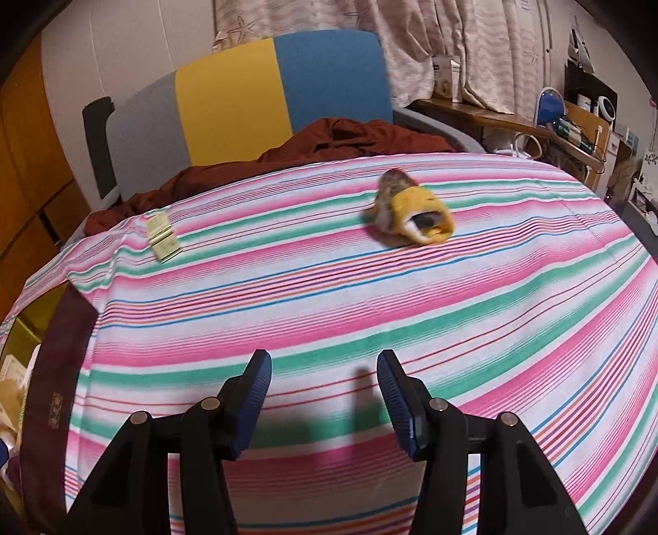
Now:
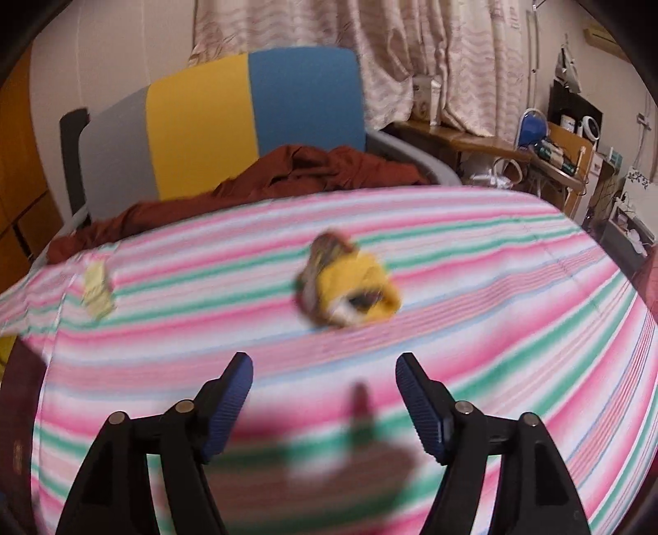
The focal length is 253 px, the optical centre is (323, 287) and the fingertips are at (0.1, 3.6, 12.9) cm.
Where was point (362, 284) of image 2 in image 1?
[427, 206]
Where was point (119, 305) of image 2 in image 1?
[185, 248]
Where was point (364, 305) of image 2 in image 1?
[426, 229]
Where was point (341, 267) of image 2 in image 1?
[409, 194]
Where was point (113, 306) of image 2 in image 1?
[179, 249]
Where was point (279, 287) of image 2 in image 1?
[348, 220]
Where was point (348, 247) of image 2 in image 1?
[412, 180]
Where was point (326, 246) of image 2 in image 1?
[393, 181]
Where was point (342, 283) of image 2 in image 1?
[411, 205]
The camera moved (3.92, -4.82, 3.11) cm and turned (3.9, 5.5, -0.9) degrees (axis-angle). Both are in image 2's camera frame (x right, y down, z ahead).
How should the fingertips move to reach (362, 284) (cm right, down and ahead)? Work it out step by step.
Match in image 1: (427, 206)
Lens distortion: too large to triangulate
Estimated depth ≈ 16.5 cm
Right of the camera = (x − centre x) × depth ÷ focal length = (362 − 323) × 16.5 ÷ 253 = 2.5 cm
Down from the camera = (y − centre y) × depth ÷ focal length = (284 − 287) × 16.5 ÷ 253 = -0.2 cm
From the fingertips = (right, down, depth) − fingertips = (2.5, -0.2, 16.5) − (0.1, 3.6, 12.9) = (2.4, -3.8, 3.6) cm
Would the fingertips close on that exact spot? no
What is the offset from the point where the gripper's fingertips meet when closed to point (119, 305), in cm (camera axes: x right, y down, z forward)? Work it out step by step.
Match in image 1: (185, 248)
Lens distortion: too large to triangulate
Estimated depth ≈ 20.5 cm
Right of the camera ≈ -21.7 cm
Down from the camera ≈ 2.0 cm
From the fingertips = (right, down, depth) − fingertips = (-21.7, 2.0, 20.5) − (0.1, 3.6, 12.9) = (-21.8, -1.6, 7.6) cm
Would the fingertips close on that exact spot? no
